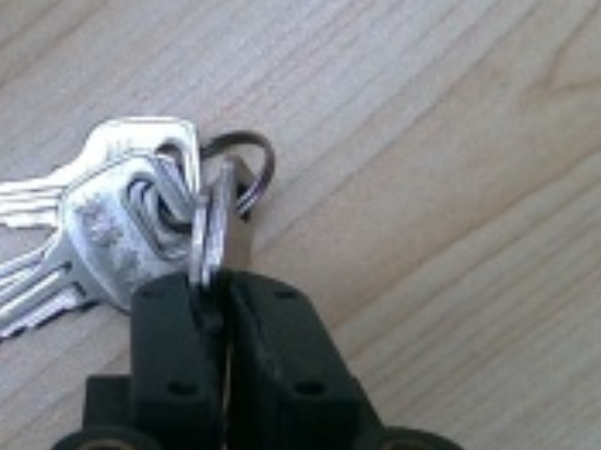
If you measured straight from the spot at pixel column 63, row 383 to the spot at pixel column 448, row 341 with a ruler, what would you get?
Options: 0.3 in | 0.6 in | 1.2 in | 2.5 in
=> 2.5 in
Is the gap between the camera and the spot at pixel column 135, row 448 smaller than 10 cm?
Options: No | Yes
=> Yes
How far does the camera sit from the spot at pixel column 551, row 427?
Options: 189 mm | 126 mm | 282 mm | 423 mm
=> 126 mm
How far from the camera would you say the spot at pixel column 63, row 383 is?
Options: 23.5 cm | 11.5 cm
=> 11.5 cm
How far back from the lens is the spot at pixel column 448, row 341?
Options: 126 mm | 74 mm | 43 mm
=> 126 mm
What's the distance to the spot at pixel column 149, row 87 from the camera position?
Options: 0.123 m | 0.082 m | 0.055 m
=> 0.123 m
